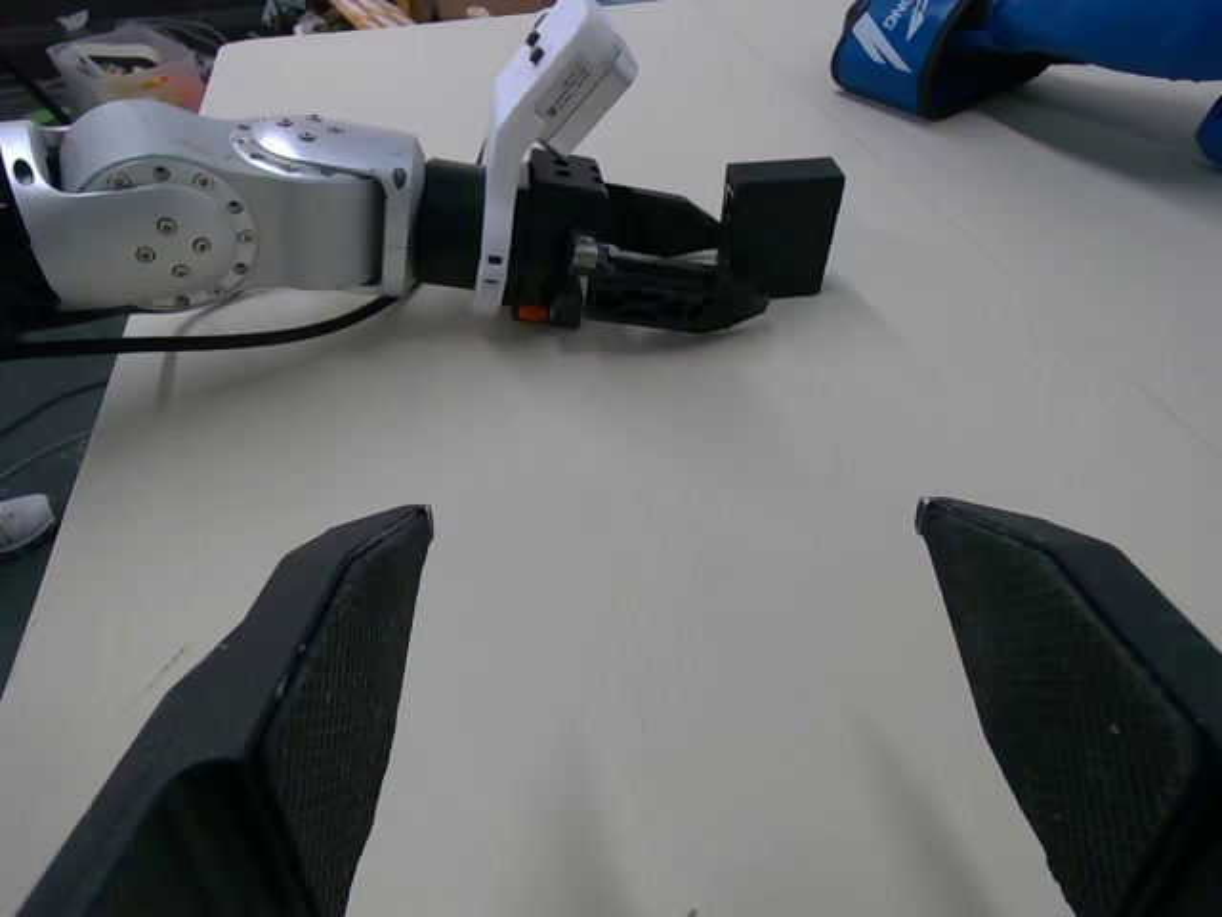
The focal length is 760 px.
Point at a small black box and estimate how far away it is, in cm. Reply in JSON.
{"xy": [783, 205], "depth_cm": 29.6}
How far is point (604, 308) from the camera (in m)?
0.293
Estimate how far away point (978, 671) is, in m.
0.090
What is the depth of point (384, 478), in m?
0.259
